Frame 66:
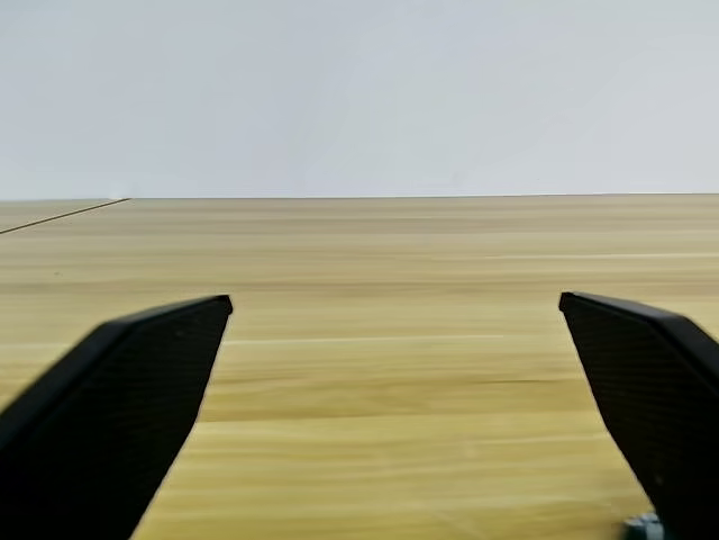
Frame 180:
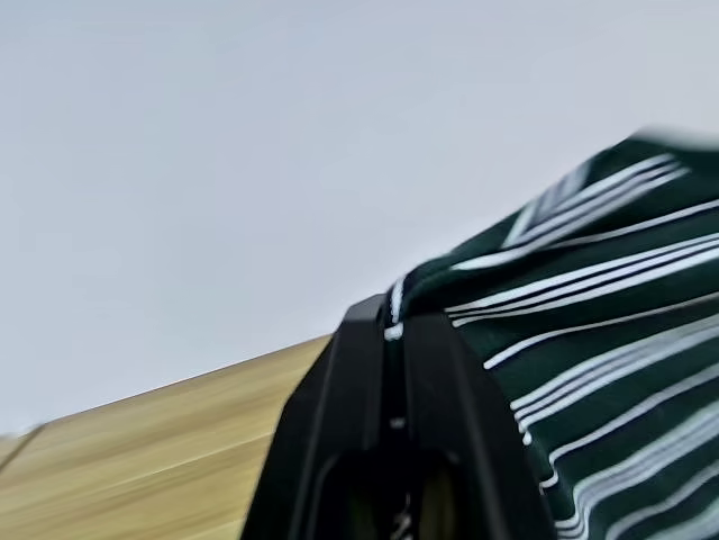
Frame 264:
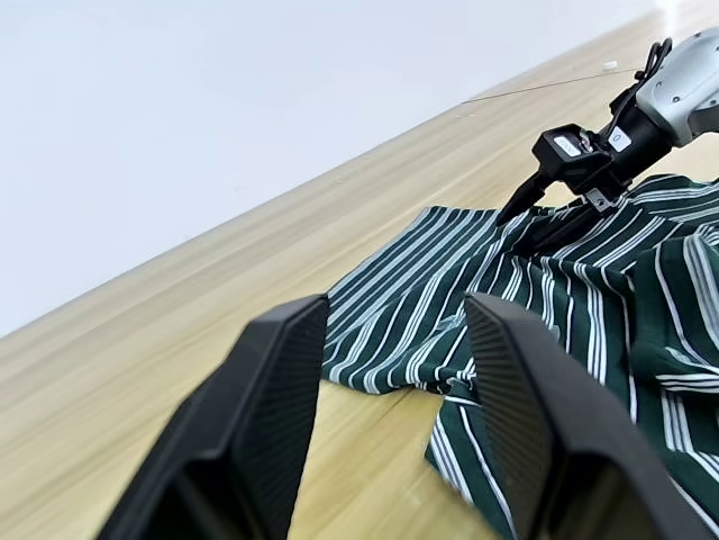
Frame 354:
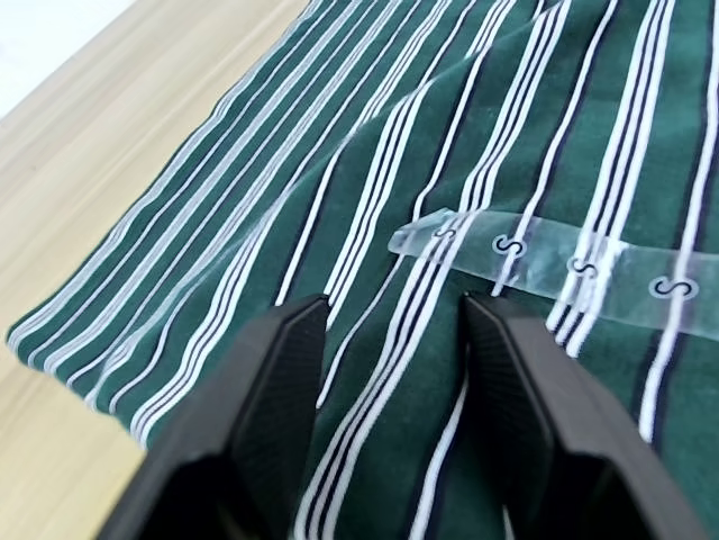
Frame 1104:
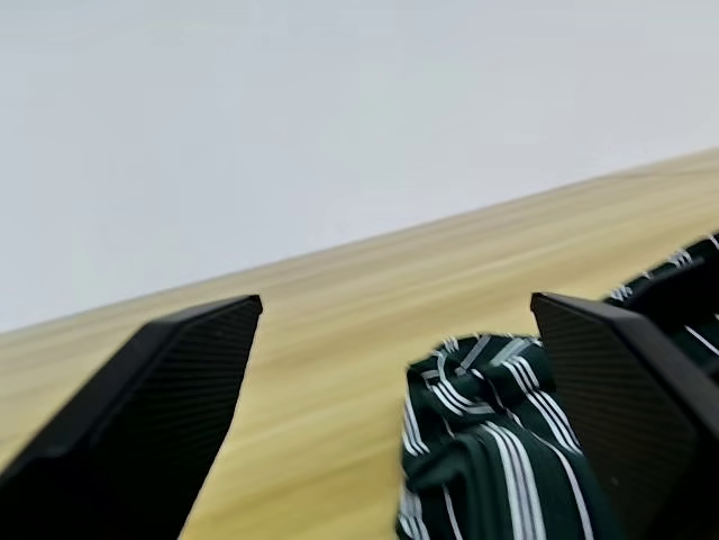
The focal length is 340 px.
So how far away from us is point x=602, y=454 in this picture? 6.4 cm.
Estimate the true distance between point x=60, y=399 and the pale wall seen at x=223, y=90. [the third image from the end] 47.1 cm.
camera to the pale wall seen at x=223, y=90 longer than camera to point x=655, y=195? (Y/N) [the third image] Y.
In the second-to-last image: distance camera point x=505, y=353 6.7 cm.
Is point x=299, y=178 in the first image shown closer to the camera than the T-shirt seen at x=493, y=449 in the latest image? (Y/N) N.
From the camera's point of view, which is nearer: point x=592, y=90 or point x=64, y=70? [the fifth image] Point x=64, y=70.
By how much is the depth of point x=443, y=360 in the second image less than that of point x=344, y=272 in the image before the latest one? 5.5 cm.
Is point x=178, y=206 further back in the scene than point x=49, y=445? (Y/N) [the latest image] Y.
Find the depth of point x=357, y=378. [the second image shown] 6.3 cm.
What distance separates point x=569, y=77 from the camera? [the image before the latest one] 12.7 cm.
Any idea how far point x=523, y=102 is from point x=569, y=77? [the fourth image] 1.8 cm.
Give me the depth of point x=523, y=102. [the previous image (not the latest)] 13.0 cm.
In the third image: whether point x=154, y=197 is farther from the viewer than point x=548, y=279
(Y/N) Y.
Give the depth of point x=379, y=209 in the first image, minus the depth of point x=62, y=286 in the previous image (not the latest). 41.0 cm.
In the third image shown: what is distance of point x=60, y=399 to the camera 34.8 cm.
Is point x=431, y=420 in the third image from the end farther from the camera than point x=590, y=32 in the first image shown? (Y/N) N.
